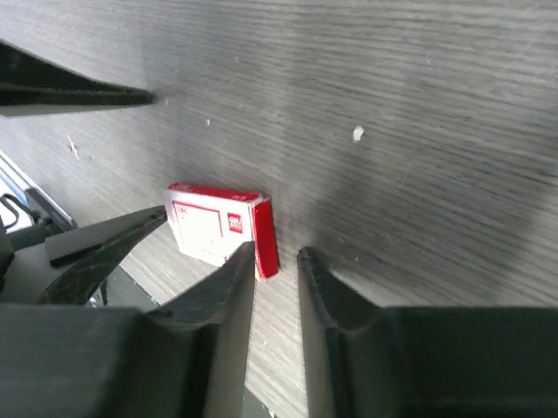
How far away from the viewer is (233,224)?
16.0cm

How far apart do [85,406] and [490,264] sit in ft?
0.35

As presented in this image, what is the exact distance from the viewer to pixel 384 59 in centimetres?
10.2

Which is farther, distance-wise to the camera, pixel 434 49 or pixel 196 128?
pixel 196 128

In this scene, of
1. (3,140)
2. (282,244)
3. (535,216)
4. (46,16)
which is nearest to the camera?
(535,216)

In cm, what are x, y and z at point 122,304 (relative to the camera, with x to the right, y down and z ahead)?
(-16.2, 9.9, 35.9)

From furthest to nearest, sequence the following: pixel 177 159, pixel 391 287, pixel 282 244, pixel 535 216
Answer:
pixel 177 159 → pixel 282 244 → pixel 391 287 → pixel 535 216

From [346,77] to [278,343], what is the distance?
14.1 cm

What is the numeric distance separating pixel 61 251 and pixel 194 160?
0.245 feet

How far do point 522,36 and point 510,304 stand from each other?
7.2 centimetres

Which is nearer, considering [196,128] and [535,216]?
[535,216]

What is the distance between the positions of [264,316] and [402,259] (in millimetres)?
96

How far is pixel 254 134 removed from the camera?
14.8 cm

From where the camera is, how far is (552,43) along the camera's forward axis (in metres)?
0.08

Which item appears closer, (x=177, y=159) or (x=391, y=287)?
(x=391, y=287)

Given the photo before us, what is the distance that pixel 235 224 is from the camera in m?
0.16

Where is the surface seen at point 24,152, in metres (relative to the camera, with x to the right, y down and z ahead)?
(-0.316, -0.071, 0.430)

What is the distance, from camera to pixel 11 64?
0.389 ft

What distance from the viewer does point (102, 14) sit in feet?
0.65

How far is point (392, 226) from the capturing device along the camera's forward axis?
0.12 m

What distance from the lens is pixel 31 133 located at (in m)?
0.38

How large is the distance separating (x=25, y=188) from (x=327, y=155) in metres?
0.52

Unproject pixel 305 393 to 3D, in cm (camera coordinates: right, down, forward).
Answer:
(1.4, 10.1, 18.8)
